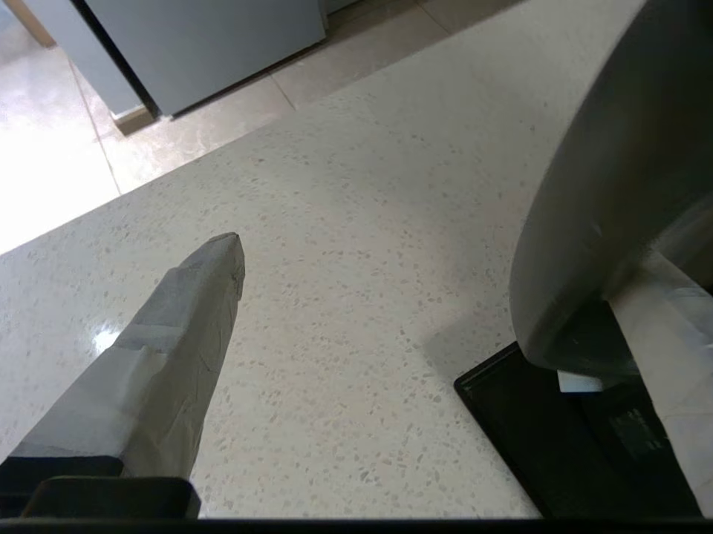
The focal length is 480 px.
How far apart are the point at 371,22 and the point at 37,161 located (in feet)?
3.693

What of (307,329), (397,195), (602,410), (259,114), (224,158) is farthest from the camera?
(259,114)

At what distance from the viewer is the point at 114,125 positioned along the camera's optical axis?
1533 millimetres

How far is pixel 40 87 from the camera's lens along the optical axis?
1675 mm

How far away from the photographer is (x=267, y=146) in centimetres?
39.8

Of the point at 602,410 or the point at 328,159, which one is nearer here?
the point at 602,410

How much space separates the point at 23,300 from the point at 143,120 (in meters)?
1.288

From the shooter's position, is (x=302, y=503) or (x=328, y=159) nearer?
(x=302, y=503)

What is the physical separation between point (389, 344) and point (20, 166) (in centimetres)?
165.1

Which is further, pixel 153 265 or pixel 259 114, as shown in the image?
pixel 259 114

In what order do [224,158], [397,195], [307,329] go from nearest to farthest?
[307,329] → [397,195] → [224,158]

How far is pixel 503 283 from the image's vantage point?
1.009ft

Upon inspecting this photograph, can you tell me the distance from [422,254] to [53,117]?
1689 mm

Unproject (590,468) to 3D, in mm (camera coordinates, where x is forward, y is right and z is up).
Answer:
(244, 122, -105)

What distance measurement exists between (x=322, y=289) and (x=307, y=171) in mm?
104

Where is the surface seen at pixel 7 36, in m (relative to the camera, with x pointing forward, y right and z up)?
(1.873, -1.302, 0.863)

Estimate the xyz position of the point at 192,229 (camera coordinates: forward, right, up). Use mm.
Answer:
(369, -122, 28)

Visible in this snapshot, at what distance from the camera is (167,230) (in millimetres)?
373

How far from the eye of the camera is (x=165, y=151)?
145.6 centimetres

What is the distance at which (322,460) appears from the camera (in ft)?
0.902

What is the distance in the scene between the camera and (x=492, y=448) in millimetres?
264

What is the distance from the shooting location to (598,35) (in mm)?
399

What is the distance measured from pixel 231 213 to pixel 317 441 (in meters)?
0.182
